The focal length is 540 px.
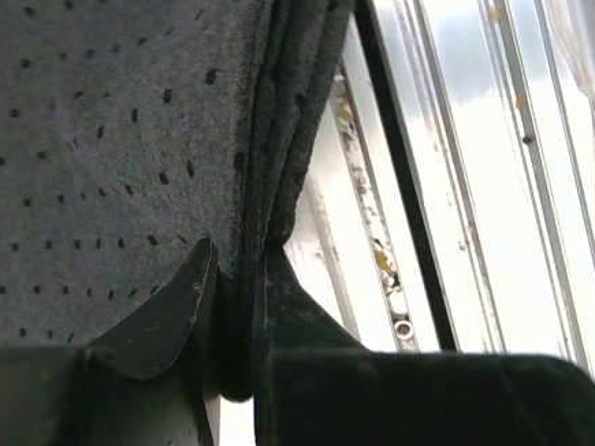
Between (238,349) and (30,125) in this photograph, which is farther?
(30,125)

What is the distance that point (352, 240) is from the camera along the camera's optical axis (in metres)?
0.231

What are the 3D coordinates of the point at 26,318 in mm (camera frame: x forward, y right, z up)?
(219, -114, -40)

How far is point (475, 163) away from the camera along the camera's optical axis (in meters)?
0.217

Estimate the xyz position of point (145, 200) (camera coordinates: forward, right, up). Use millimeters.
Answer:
(180, -52, 8)

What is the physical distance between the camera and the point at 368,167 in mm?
223

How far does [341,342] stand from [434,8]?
166 mm

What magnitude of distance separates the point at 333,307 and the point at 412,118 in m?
0.087

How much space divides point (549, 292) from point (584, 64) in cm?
9.0

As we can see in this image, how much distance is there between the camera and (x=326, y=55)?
14.7 centimetres

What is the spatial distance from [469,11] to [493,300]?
0.116 metres

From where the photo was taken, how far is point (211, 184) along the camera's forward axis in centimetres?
14.9

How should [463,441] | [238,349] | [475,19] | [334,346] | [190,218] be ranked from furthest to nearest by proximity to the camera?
[475,19]
[190,218]
[238,349]
[334,346]
[463,441]

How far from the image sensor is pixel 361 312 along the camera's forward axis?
23.7cm

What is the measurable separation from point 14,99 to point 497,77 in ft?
0.628

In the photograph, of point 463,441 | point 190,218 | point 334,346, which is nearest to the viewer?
point 463,441

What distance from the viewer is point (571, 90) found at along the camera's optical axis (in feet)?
0.675

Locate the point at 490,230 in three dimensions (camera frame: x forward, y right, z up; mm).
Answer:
(222, 78, -3)

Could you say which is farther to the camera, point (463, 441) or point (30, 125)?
point (30, 125)

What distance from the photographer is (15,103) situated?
0.206 metres

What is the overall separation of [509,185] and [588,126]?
0.036 meters

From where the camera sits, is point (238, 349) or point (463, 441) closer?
point (463, 441)

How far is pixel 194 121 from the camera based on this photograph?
0.152 metres
